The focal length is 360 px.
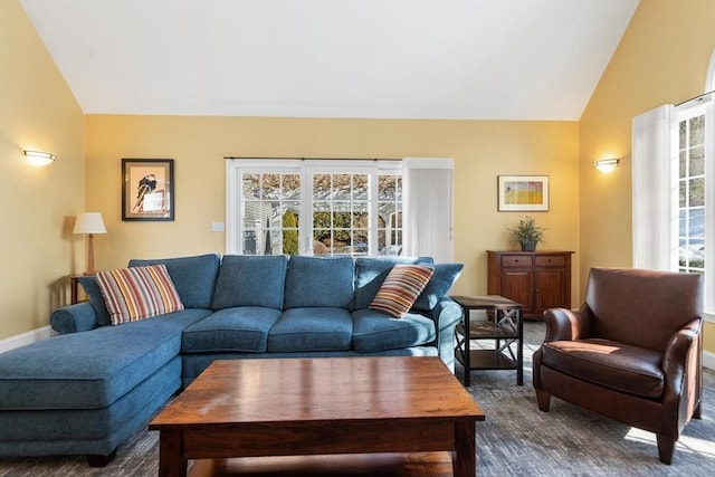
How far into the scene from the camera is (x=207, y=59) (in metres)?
4.00

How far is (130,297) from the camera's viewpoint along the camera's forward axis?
2701mm

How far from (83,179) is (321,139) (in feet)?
9.65

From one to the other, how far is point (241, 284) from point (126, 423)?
54.9 inches

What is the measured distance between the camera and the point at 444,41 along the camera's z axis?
3906mm

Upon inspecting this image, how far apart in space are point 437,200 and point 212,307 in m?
2.95

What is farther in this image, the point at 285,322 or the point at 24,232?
the point at 24,232

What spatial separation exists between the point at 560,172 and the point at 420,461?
14.6ft

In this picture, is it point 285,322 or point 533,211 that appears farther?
point 533,211

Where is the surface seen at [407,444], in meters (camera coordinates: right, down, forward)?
(0.19, 0.77, 1.36)

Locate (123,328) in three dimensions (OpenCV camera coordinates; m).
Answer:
(-1.53, 0.59, 2.39)

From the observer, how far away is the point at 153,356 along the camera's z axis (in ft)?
6.82

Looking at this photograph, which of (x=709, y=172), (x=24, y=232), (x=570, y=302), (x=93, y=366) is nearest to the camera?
(x=93, y=366)

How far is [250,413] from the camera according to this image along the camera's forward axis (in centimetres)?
136

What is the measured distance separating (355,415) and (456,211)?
3767mm

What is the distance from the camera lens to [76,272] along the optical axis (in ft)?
14.2

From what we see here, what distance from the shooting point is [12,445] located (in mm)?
1700

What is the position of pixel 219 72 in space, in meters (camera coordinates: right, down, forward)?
(-1.56, -1.88, 4.12)

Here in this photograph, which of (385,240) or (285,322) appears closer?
(285,322)

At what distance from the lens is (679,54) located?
3.29 m

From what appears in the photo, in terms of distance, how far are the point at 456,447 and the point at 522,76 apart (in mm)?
4274

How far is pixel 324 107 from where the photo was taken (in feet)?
14.9

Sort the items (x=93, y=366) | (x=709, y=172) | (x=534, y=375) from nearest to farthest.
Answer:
(x=93, y=366) < (x=534, y=375) < (x=709, y=172)
